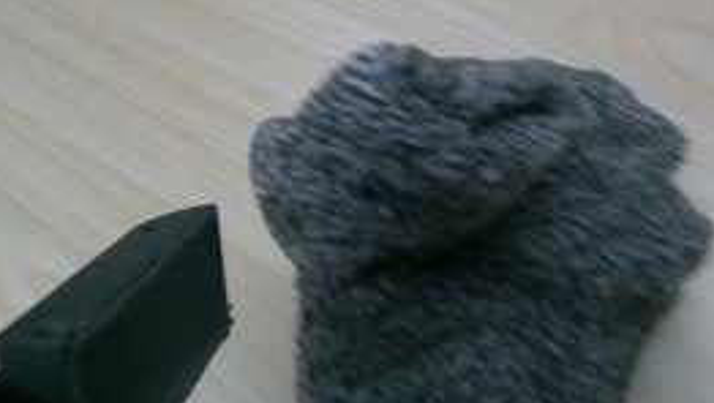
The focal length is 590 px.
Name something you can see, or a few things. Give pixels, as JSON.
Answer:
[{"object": "sock", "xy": [475, 265]}]

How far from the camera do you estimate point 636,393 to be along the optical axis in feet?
0.486

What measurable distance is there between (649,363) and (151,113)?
0.192 m

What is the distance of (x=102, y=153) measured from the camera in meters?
0.227

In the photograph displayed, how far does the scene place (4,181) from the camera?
22.9 cm

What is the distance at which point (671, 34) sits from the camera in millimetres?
207

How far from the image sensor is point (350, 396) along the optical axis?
0.118 meters

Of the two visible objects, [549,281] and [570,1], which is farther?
[570,1]

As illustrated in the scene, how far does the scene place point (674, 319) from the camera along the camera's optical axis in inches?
6.12

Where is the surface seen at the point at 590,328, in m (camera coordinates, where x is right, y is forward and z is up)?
(0.050, 0.122, -0.027)

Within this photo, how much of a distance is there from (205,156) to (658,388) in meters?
0.163

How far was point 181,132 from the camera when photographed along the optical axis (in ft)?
0.742

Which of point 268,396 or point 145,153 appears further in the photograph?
point 145,153

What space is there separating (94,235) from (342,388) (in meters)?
0.126

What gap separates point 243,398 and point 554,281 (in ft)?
0.314

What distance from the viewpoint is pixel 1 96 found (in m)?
0.255

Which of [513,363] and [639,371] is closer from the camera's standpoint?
[513,363]

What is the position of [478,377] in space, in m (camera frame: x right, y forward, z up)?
(0.024, 0.116, -0.035)
